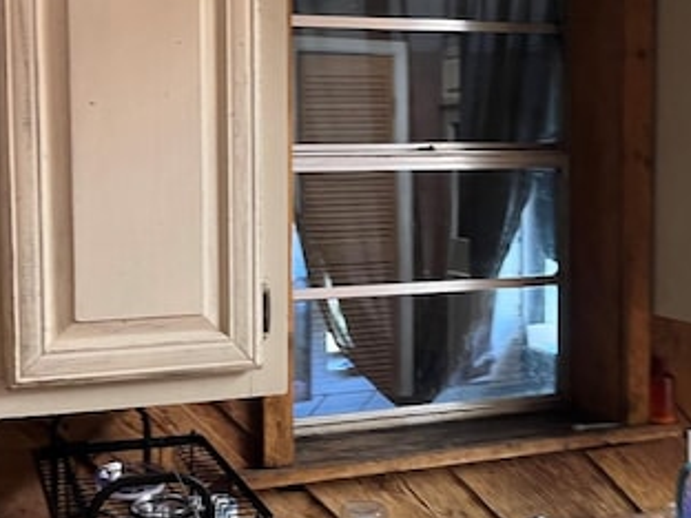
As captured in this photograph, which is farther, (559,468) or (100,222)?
(559,468)

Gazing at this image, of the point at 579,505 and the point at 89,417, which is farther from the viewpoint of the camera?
the point at 579,505

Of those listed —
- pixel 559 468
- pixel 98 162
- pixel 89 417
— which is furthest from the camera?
pixel 559 468

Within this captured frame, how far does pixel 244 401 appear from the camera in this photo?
1.63 metres

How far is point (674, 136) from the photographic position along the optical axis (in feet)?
5.92

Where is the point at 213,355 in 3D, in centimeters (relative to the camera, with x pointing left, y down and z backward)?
(16, 12, -125)

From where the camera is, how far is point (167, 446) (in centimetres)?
152

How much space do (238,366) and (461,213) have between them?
780 millimetres

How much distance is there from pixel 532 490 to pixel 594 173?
58cm

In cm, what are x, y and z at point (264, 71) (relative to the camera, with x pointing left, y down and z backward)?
(10, -23, -126)

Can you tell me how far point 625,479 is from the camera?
1.89 metres

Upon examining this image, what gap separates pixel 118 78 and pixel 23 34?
11 centimetres

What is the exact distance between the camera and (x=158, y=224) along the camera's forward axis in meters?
1.22

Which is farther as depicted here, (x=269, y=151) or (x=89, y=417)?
(x=89, y=417)

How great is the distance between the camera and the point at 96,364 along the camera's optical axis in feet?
3.93

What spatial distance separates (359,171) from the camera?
1.84m

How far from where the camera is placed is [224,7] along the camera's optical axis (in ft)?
4.02

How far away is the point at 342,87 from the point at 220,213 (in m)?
0.65

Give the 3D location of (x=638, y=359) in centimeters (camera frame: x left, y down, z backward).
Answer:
(-53, 18, -189)

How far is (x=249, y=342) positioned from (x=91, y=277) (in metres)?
0.21

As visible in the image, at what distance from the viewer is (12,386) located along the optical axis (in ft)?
3.86

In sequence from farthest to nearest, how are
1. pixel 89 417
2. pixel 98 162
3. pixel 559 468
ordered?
pixel 559 468
pixel 89 417
pixel 98 162

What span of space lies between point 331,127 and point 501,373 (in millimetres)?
574
